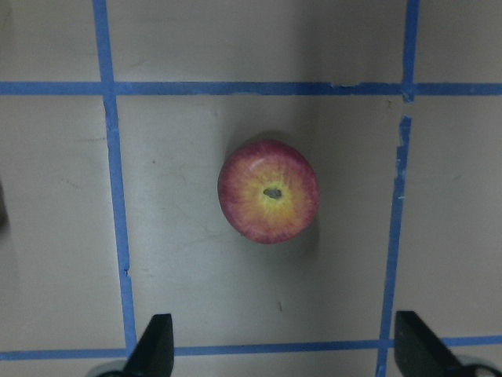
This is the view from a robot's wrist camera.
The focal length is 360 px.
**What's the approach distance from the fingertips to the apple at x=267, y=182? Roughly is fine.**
0.09 metres.

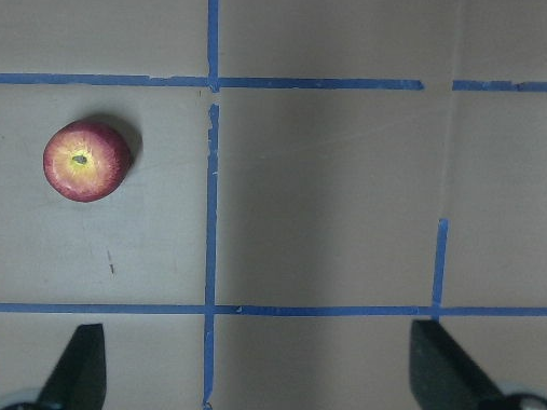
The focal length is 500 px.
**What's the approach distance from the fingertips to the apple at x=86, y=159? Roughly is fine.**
0.28 metres.

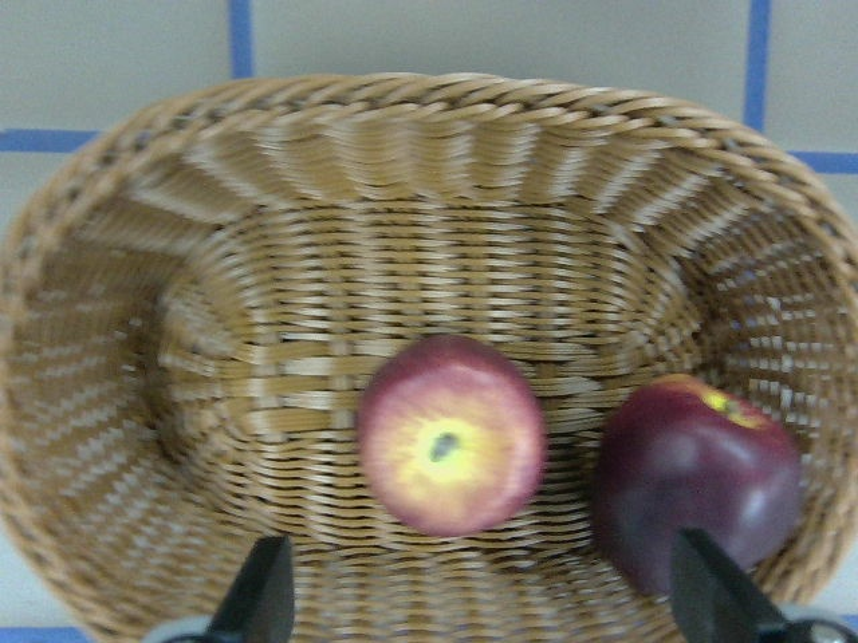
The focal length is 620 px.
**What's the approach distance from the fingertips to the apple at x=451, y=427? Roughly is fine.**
0.07 metres.

